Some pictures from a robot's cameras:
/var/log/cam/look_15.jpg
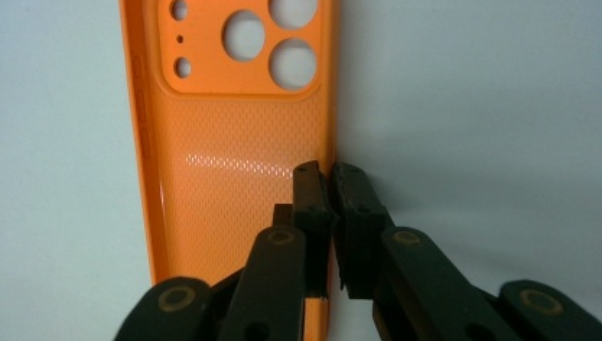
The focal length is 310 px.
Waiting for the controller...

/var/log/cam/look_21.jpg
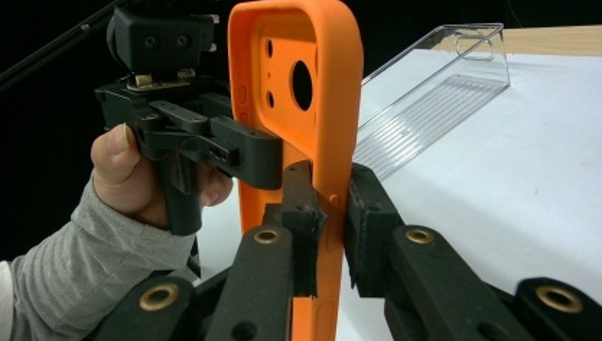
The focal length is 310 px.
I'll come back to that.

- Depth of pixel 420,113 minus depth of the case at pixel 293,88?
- Pixel 420,113 is 31.2 cm farther back.
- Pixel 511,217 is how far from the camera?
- I'd say 24.6 cm.
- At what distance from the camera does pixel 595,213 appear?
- 21.8 cm, roughly.
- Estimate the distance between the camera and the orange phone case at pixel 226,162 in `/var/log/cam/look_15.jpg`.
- That's 10.2 cm.
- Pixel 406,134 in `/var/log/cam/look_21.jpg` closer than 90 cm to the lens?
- Yep
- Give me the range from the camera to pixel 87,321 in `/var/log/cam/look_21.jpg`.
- I'd estimate 30.3 cm.
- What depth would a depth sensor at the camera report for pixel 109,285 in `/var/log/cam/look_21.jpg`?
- The camera is 27.7 cm from pixel 109,285 in `/var/log/cam/look_21.jpg`.
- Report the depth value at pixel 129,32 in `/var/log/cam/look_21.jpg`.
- About 16.7 cm.
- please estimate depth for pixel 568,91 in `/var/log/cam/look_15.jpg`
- Somewhere near 8.7 cm.
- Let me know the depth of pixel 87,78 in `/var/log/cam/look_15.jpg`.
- 13.6 cm or so.
